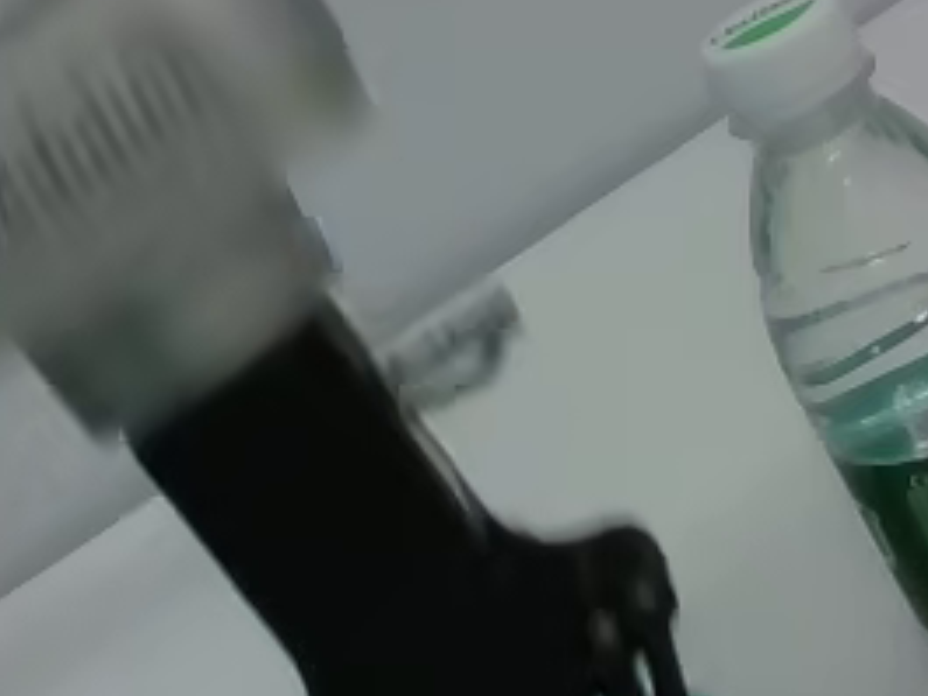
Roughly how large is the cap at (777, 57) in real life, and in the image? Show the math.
Real size ≈ 3.0 cm
Edges: (711, 91), (849, 22)
Size in pixels = √((849 − 711)² + (91 − 22)²) = 154 px
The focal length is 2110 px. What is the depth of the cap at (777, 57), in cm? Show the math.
Distance = focal length × real size / size in pixels = 2110 × 3.0 / 154 = 41.1 cm
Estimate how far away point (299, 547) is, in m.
0.394
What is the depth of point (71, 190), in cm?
33.0
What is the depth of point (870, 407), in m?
0.455
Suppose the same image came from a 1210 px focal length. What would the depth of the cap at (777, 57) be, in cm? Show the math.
Distance = focal length × real size / size in pixels = 1210 × 3.0 / 154 = 23.6 cm
